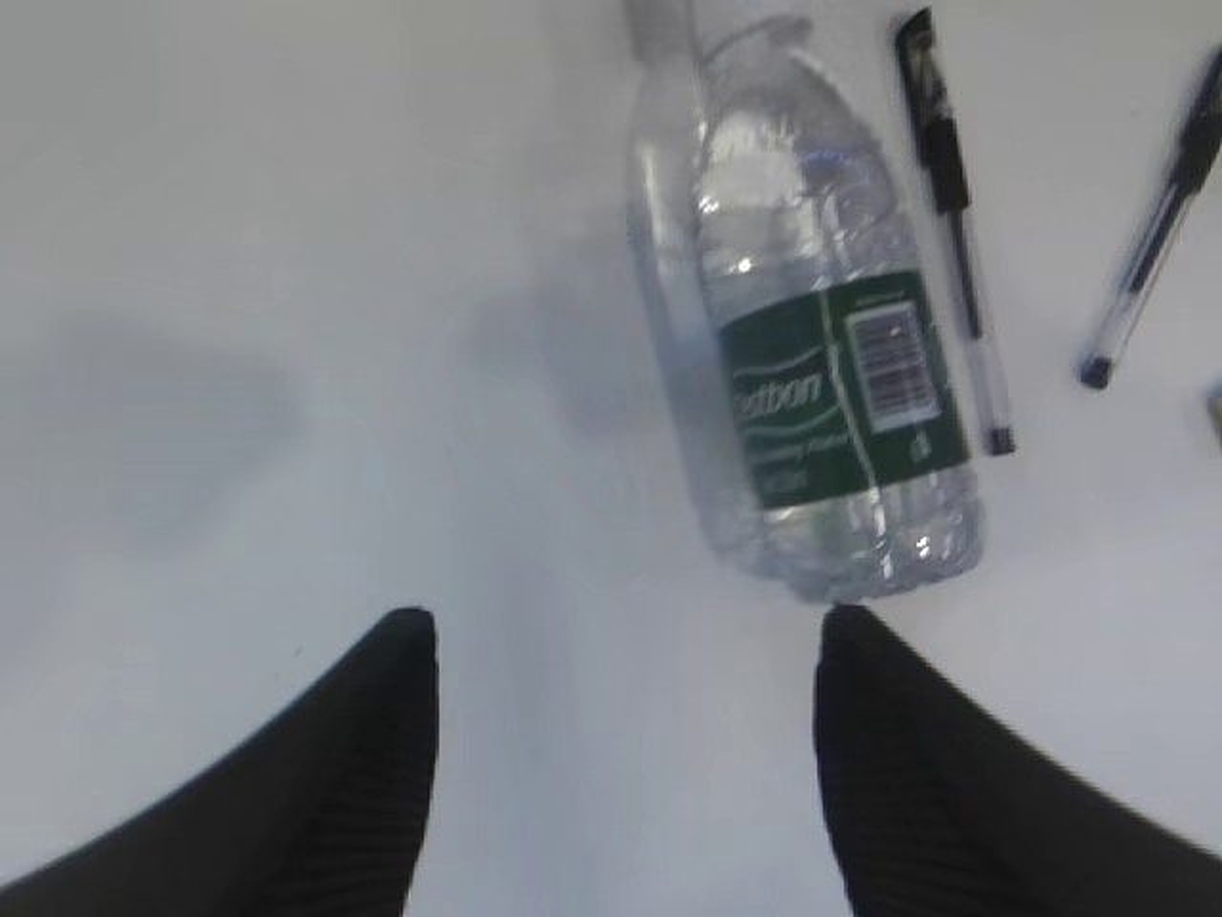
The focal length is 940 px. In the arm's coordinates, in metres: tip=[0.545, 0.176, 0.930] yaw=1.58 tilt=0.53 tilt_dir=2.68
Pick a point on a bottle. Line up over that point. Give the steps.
Bottle: pixel (867, 511)
Spot straight below the gripper: (483, 588)
Offset right in the picture ~ 0.093 m
Offset up in the picture ~ 0.023 m
Picture right, in the arm's axes = (cos(yaw), sin(yaw)) = (cos(1.58), sin(1.58)) = (-0.009, 1.000)
Picture up, in the arm's axes = (-sin(yaw), cos(yaw)) = (-1.000, -0.009)
Move = offset right * picture right + offset up * picture up = 0.093 * (-0.009, 1.000) + 0.023 * (-1.000, -0.009) = (-0.024, 0.093) m
New position = tip + move = (0.545, 0.176) + (-0.024, 0.093) = (0.521, 0.269) m
Distance to move = sqrt((-0.024)**2 + 0.093**2) = 0.096 m
Lined up to begin with (within 0.02 m)? 0.096 >= 0.02, so no
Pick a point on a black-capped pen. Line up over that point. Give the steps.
Black-capped pen: pixel (930, 113)
Spot straight below the gripper: (483, 588)
Offset right in the picture ~ 0.145 m
Offset up in the picture ~ 0.157 m
Picture right, in the arm's axes = (cos(yaw), sin(yaw)) = (cos(1.58), sin(1.58)) = (-0.009, 1.000)
Picture up, in the arm's axes = (-sin(yaw), cos(yaw)) = (-1.000, -0.009)
Move = offset right * picture right + offset up * picture up = 0.145 * (-0.009, 1.000) + 0.157 * (-1.000, -0.009) = (-0.158, 0.144) m
New position = tip + move = (0.545, 0.176) + (-0.158, 0.144) = (0.387, 0.320) m
Distance to move = sqrt((-0.158)**2 + 0.144**2) = 0.214 m
Lined up to begin with (within 0.02 m)? 0.214 >= 0.02, so no
